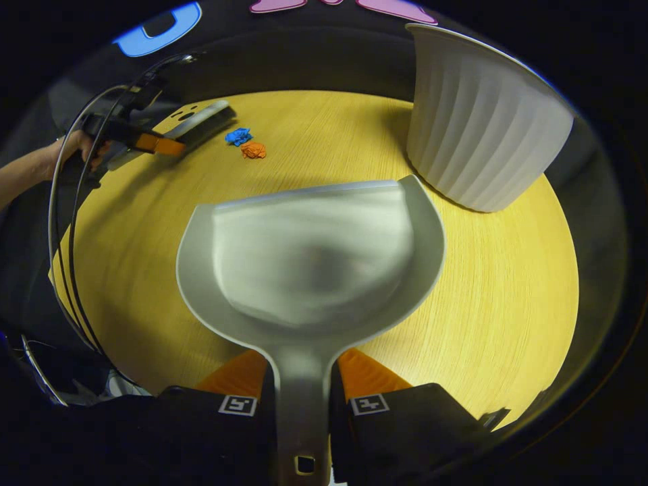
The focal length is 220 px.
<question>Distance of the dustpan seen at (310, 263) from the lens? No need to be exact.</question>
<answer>17 cm.</answer>
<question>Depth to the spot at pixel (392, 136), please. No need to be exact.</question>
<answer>30 cm.</answer>
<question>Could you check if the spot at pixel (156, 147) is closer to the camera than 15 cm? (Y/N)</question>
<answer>N.</answer>
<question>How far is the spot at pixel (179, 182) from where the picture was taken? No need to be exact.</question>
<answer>26 cm.</answer>
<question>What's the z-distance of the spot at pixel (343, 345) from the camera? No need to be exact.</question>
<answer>11 cm.</answer>
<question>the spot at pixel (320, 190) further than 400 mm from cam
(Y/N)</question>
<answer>N.</answer>
